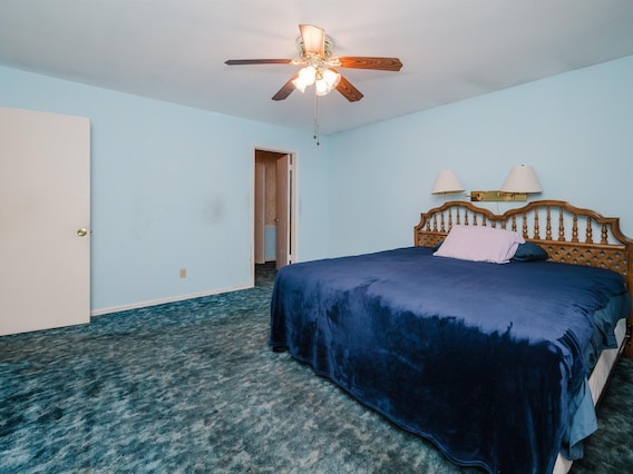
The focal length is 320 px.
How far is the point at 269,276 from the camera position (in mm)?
5552

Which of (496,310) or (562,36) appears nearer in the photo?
(496,310)

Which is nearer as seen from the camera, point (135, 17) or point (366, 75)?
point (135, 17)

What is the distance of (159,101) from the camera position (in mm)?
3839

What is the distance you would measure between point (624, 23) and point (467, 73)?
1.07m

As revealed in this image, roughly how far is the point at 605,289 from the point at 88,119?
443 cm

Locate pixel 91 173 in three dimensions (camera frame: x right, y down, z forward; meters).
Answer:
(-2.36, -0.67, 3.47)

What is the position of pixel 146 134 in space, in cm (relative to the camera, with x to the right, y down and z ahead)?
(-195, -119, 377)

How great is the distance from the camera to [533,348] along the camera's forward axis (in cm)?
114

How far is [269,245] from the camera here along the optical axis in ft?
23.9

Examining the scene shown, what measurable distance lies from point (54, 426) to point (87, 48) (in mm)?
2680

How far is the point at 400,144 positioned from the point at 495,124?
1235 millimetres

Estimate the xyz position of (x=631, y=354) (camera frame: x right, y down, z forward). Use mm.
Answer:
(2477, 925, 2410)

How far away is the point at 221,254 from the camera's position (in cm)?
440

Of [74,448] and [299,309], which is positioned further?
[299,309]

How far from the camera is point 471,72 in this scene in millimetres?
2848

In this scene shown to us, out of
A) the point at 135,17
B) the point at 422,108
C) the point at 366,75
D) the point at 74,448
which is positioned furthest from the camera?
the point at 422,108

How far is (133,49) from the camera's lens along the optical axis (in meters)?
2.61

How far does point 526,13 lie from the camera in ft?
6.51

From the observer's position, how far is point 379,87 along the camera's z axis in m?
3.22

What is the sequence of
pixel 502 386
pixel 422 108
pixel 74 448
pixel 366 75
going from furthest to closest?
pixel 422 108 > pixel 366 75 > pixel 74 448 > pixel 502 386

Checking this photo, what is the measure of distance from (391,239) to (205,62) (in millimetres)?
3022

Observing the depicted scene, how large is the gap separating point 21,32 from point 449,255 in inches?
150
